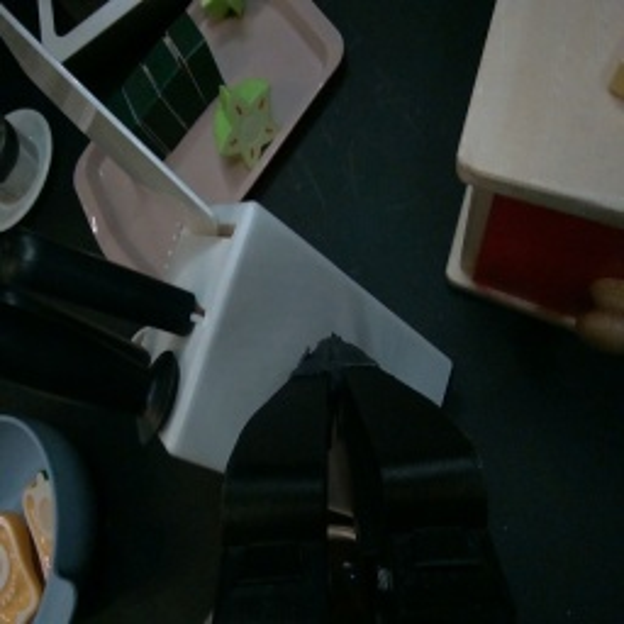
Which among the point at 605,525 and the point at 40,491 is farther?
the point at 40,491

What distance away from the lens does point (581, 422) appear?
19.3 centimetres

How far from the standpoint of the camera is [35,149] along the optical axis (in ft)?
1.104

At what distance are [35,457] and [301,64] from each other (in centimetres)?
28.3

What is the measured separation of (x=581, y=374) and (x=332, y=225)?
0.155 meters

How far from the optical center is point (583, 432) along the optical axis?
0.630 feet

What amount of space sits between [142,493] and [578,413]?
0.860 ft

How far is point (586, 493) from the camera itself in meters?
0.186

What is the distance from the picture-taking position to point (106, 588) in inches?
9.67

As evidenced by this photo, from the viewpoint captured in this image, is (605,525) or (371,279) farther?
(371,279)

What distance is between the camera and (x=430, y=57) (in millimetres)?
263

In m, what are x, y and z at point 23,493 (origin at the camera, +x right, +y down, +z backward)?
(-0.192, 0.090, -0.249)

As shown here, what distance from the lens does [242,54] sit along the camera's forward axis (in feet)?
0.991

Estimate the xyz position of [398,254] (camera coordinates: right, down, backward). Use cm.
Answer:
(5.2, -2.6, -23.9)

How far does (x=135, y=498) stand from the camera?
254 millimetres

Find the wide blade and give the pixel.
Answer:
[147,159]

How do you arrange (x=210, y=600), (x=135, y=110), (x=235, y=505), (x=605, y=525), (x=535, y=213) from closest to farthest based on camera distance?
(x=235, y=505) → (x=535, y=213) → (x=605, y=525) → (x=210, y=600) → (x=135, y=110)

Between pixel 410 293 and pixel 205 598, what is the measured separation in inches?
7.24
